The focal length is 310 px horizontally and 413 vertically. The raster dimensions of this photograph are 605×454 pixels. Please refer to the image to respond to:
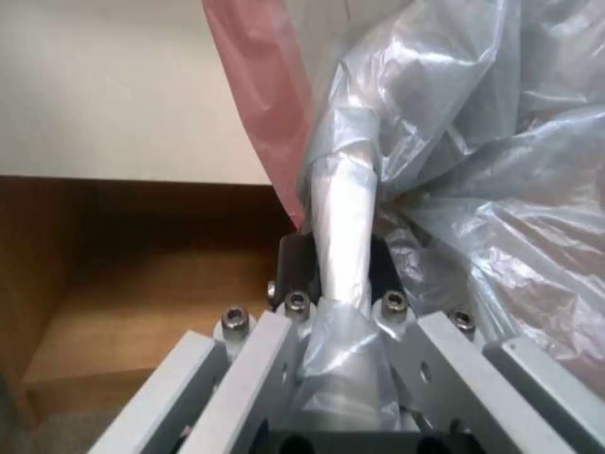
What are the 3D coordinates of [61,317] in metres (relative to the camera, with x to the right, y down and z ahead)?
(-0.357, 0.100, 0.452)

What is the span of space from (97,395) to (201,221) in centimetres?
31.1

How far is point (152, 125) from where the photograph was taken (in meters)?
0.26

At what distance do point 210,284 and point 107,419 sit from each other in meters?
0.20

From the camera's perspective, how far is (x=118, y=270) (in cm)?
53.2

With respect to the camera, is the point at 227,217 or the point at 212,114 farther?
the point at 227,217

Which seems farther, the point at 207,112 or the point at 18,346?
the point at 18,346

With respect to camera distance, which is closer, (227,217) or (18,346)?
(18,346)

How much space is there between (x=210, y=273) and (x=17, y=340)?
0.869 feet

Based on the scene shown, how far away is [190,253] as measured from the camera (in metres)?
0.59

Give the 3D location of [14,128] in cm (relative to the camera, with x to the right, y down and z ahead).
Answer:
(-22.8, -5.9, 24.1)

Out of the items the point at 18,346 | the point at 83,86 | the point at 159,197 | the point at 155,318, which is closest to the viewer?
the point at 83,86

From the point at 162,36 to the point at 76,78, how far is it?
71 millimetres

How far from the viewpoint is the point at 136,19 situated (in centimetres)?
22.8

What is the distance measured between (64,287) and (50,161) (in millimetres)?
306

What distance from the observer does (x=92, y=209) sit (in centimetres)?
58.2

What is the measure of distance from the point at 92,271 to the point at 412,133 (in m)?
0.57

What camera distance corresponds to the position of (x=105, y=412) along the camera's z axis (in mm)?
435

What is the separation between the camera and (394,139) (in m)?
0.12

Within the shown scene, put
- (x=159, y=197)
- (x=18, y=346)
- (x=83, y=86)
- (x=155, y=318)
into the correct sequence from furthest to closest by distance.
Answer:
(x=159, y=197) > (x=155, y=318) > (x=18, y=346) > (x=83, y=86)

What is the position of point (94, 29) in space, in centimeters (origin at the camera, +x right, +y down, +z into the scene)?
(-15.4, -11.0, 22.5)

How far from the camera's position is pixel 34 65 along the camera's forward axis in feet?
0.74

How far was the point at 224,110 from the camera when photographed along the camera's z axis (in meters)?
0.27
